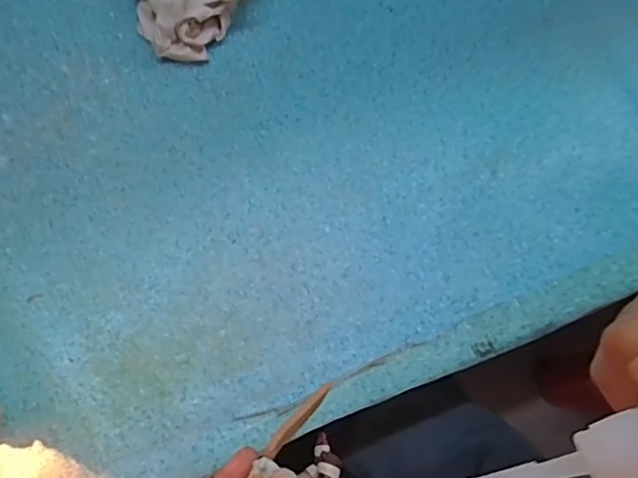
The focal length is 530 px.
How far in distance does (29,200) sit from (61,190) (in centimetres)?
2.0

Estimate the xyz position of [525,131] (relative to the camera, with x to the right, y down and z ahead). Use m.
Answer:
(0.131, -0.070, 0.374)

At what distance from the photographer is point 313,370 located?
310mm

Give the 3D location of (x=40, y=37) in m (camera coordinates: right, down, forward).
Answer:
(-0.192, -0.139, 0.342)

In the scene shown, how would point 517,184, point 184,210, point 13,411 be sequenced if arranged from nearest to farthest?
point 13,411 < point 184,210 < point 517,184

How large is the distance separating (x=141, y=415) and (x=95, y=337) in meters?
0.05

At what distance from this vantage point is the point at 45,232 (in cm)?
30.4

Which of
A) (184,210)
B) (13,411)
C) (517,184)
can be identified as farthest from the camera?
(517,184)

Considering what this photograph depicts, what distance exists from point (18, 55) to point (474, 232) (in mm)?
322

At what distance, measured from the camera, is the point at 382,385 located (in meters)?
0.32

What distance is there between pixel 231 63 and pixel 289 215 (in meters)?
0.12

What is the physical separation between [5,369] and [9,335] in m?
0.02

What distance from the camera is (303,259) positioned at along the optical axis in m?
0.33

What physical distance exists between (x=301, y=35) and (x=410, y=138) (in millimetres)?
106

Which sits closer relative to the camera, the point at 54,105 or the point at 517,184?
the point at 54,105

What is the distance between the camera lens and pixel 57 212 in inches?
12.18

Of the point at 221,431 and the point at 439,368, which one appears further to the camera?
the point at 439,368

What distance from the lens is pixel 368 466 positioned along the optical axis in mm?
490

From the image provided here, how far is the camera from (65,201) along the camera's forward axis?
0.31m

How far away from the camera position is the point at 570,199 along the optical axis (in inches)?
14.47

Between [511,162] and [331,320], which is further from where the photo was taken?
[511,162]

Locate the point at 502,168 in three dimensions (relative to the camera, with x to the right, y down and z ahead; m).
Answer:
(0.114, -0.045, 0.364)

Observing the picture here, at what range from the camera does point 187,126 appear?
341 millimetres
